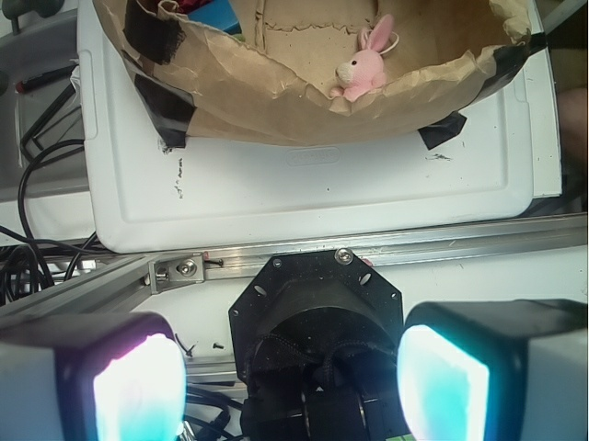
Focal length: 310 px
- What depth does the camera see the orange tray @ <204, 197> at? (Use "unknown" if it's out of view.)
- unknown
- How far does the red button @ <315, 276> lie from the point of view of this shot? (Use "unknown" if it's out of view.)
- unknown
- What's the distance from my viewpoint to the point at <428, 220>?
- 28.0 cm
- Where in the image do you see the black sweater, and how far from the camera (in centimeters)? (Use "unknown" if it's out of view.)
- unknown
